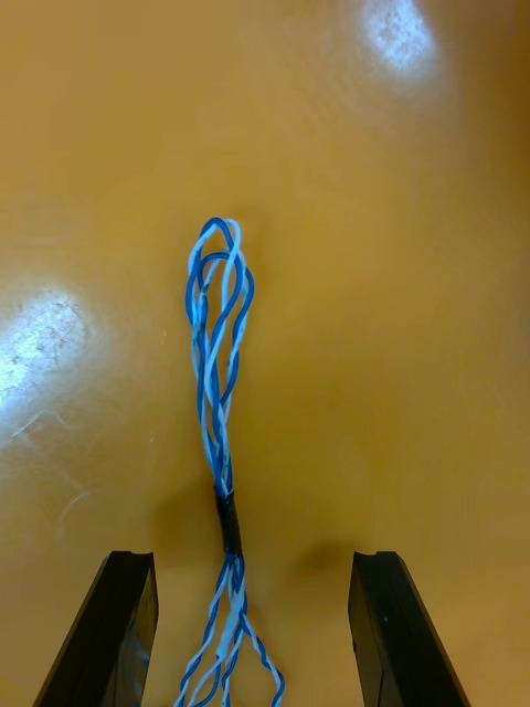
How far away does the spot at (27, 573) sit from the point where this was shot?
4.5 inches

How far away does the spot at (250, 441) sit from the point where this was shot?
4.1 inches

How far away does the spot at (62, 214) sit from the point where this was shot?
3.6 inches

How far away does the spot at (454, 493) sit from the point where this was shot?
4.3 inches

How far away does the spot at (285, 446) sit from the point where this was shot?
4.1 inches

